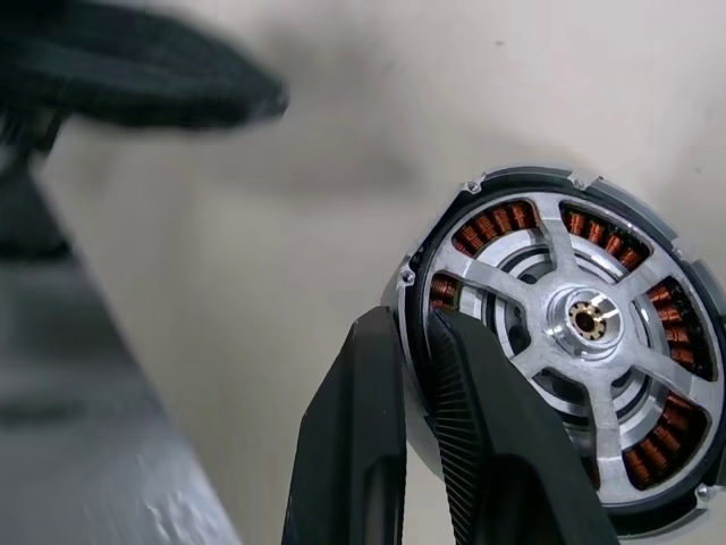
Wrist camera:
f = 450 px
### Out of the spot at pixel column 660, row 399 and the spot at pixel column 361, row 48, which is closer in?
spot at pixel column 660, row 399

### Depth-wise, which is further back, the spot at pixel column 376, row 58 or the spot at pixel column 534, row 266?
spot at pixel column 376, row 58

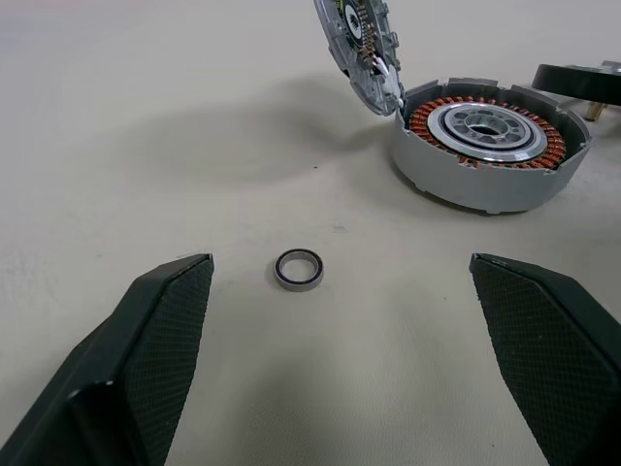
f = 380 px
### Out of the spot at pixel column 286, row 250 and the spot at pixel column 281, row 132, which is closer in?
spot at pixel column 286, row 250

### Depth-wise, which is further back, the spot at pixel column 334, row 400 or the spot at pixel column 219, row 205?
spot at pixel column 219, row 205

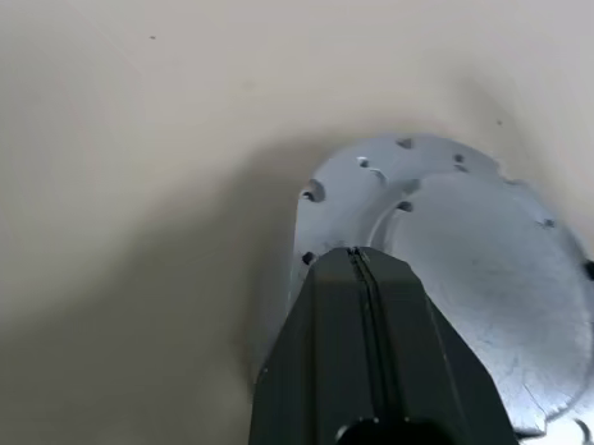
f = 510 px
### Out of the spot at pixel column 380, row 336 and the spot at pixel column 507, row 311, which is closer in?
spot at pixel column 380, row 336

